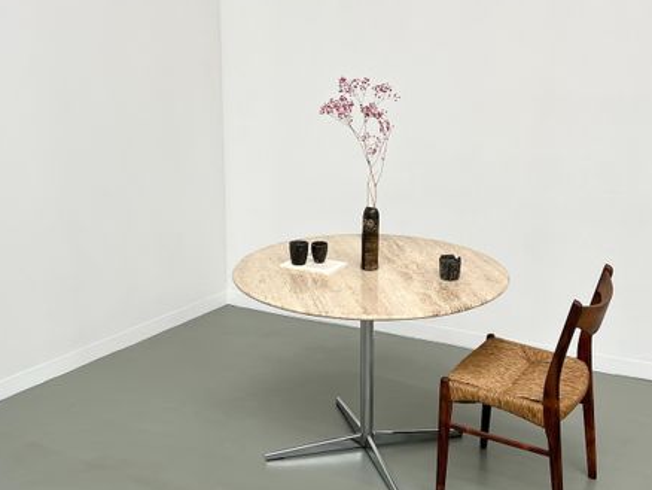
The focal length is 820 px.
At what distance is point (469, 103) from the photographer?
4.23 metres

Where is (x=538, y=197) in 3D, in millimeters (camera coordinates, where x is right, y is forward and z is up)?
(1070, 4132, 240)

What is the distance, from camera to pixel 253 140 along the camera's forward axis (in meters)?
4.93

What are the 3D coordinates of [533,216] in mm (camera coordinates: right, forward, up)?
(1055, 4158, 143)

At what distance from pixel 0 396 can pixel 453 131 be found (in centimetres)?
256

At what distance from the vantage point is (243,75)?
16.1 ft

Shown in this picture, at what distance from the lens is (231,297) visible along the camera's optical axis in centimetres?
519

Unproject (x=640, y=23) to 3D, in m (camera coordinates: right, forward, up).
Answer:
(1.44, 3.76, 1.02)

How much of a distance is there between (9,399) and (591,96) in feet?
10.1

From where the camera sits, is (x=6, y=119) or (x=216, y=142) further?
(x=216, y=142)

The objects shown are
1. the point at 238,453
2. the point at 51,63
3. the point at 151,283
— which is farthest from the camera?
the point at 151,283

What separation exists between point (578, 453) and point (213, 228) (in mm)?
2653

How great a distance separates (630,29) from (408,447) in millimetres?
2162

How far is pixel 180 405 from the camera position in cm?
369

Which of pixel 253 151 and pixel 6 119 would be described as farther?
pixel 253 151

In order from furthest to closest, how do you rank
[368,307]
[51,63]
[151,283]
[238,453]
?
[151,283] > [51,63] > [238,453] > [368,307]

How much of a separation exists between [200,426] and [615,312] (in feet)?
6.82

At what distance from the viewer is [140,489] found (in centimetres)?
300

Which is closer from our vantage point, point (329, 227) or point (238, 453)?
point (238, 453)

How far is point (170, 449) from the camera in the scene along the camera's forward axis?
10.8 feet

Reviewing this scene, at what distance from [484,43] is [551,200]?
2.81ft

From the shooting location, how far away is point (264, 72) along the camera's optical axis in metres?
4.82

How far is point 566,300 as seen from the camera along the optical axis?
4.16 meters
